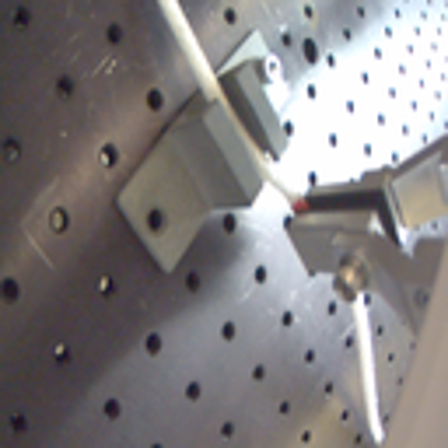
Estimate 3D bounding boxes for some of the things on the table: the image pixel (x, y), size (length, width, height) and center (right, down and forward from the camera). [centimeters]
1. gray metal bracket: [250, 78], [4.3, 2.9, 2.9], [1.5, -4.3, 14.6] cm

